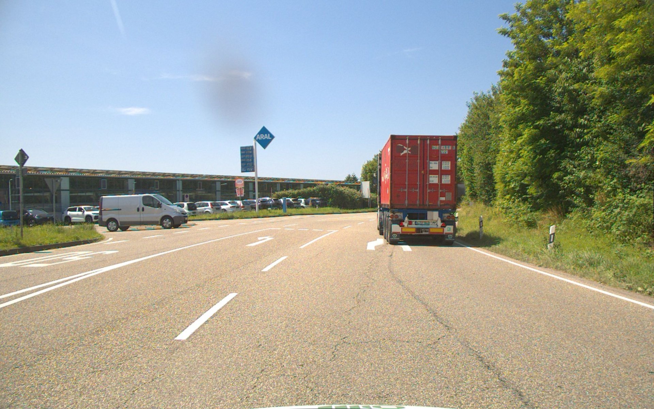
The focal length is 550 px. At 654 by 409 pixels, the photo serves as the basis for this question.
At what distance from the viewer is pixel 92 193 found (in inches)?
2204

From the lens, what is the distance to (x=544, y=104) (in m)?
22.9

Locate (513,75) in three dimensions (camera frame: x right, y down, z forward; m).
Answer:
(7.61, -5.06, 23.19)

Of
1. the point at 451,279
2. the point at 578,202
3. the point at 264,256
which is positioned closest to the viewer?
the point at 451,279

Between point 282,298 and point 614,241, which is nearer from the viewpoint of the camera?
point 282,298

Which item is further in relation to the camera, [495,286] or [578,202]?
[578,202]

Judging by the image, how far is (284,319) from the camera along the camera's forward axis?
7.17 m

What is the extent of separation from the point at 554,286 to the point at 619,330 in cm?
379

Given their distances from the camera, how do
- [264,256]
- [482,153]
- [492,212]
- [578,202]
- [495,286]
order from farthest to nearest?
[482,153], [492,212], [578,202], [264,256], [495,286]

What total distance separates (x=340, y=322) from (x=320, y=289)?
2.76 metres

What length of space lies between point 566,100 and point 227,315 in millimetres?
16498

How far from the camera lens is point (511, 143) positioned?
2831 cm

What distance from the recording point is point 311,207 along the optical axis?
6250 cm

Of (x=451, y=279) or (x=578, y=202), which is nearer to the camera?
(x=451, y=279)

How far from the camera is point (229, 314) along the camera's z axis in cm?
748

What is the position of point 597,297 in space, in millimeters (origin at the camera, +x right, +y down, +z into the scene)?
(4473, 1541, 9286)

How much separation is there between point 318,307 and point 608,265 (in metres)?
6.94

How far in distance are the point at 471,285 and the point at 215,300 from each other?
4837mm

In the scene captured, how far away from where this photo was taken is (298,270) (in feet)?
40.5

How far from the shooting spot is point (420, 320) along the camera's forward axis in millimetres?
7216

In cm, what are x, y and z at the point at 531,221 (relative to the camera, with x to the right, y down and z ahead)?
(872, 83, 2412)

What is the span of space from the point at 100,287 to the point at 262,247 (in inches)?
349

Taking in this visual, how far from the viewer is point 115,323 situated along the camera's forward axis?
22.4ft
